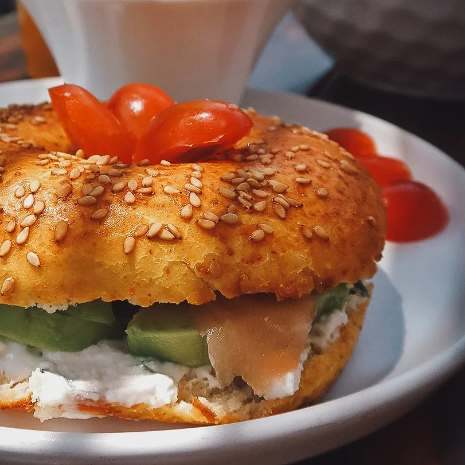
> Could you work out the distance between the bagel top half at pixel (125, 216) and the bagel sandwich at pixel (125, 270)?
13 mm
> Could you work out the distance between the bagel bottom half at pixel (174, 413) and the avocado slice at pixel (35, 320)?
37 mm
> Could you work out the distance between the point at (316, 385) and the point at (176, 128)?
69 mm
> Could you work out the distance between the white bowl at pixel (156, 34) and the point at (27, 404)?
149 mm
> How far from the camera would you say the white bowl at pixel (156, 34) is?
311 mm
